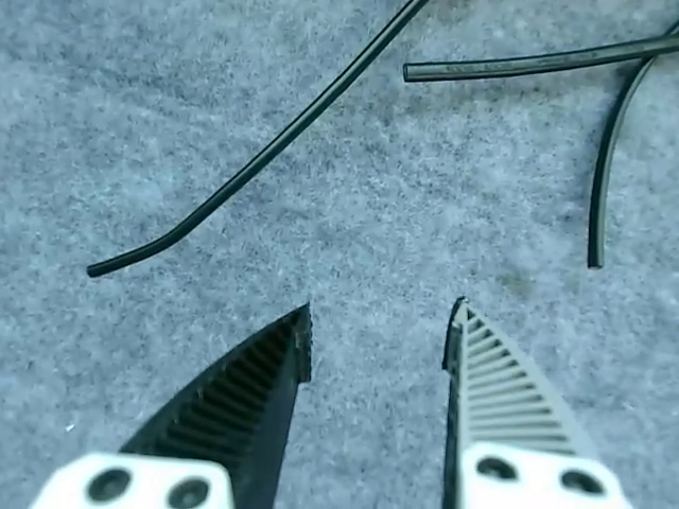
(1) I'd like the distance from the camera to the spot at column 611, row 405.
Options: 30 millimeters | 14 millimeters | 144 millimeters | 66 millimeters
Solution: 144 millimeters
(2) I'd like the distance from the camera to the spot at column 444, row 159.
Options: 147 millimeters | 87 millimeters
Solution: 147 millimeters
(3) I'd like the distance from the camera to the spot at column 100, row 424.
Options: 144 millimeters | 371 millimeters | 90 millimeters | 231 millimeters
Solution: 144 millimeters
